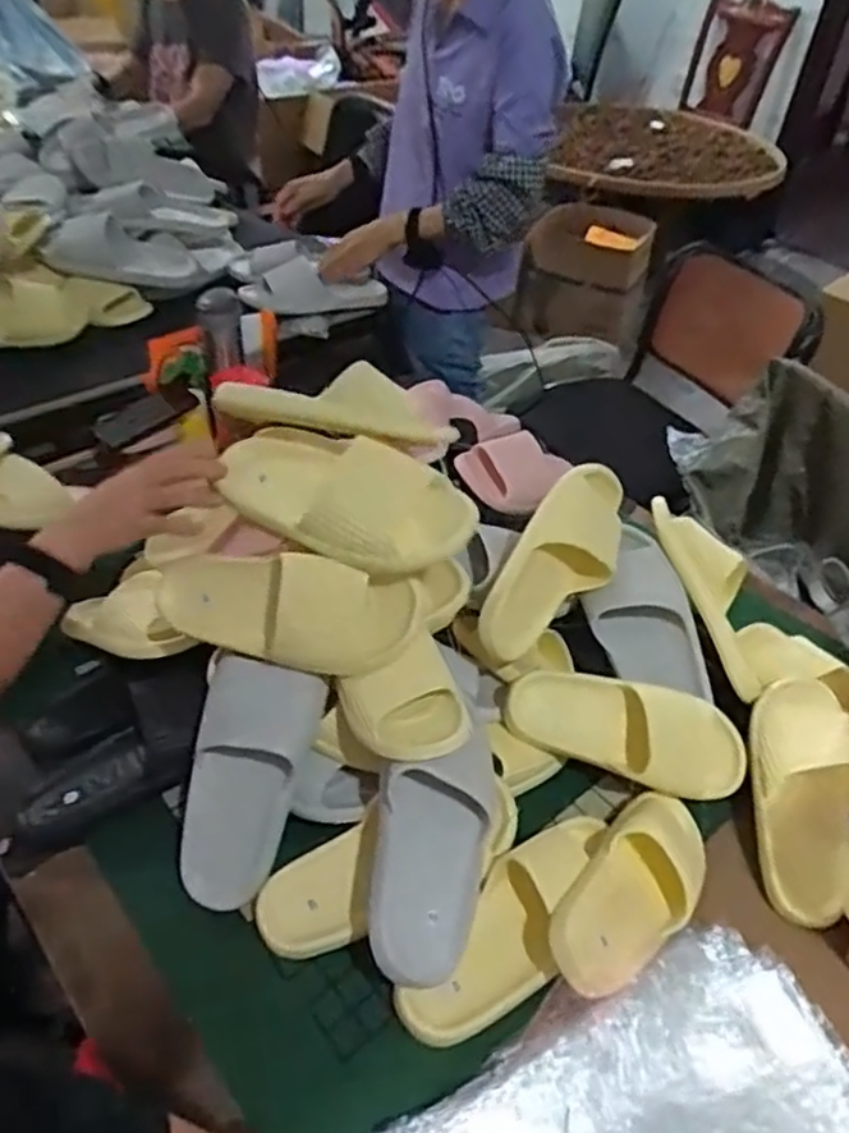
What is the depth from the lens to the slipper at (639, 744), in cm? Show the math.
Opposite edges: (508, 688), (746, 767)
Actual span across the view ≈ 26.5 cm
Span in the image = sqrt((746 - 508)^2 + (767 - 688)^2) = 251 px
Focal length ≈ 810 px
Distance = focal length * actual span / span in the image = 810 * 26.5 / 251 = 85.5 cm
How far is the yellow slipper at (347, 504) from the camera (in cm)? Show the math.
Opposite edges: (228, 450), (465, 546)
Actual span across the view ≈ 24.4 cm
Span in the image = sqrt((465 - 228)^2 + (546 - 450)^2) = 256 px
Distance = focal length * actual span / span in the image = 810 * 24.4 / 256 = 77.2 cm
